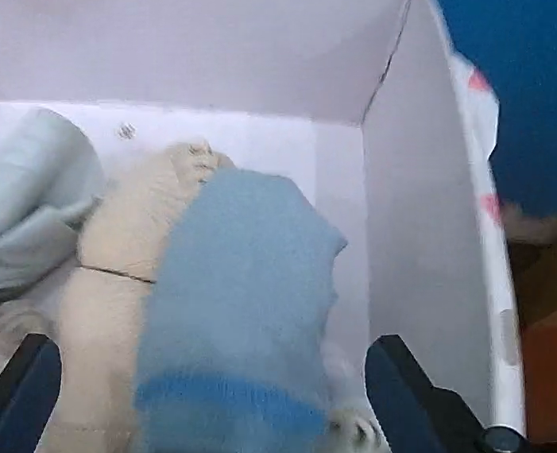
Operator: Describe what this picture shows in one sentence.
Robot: Two dark gripper fingertips reach into a white box holding soft fabric items, including a light blue one with a brighter blue band, a cream one beside it and a pale grey-green one at the left.
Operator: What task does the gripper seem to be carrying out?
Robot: It seems to be reaching into a box to pick up or place a soft cloth item.
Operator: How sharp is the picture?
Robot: Soft and somewhat blurry
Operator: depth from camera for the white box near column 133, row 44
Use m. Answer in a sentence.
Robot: It's 0.238 m away.
